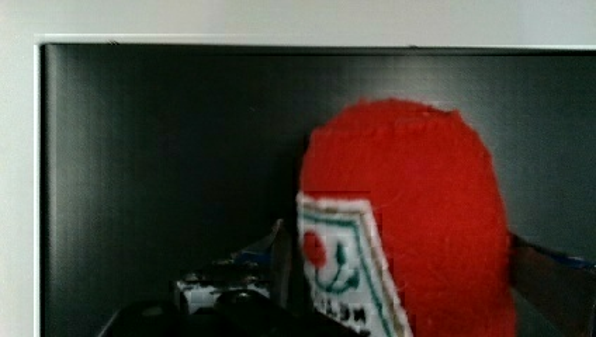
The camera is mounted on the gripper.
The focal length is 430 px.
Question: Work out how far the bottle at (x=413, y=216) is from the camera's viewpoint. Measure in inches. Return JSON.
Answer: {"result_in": 5.6}

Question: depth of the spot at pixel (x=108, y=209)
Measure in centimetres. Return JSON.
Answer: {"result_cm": 18.5}

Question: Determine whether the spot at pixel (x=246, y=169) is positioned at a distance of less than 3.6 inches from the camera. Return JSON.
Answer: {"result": false}

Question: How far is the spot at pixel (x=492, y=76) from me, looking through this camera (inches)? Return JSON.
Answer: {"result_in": 7.4}

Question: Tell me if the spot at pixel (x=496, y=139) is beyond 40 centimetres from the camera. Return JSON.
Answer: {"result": false}

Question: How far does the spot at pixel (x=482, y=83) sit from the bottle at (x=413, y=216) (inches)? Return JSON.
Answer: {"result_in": 3.2}

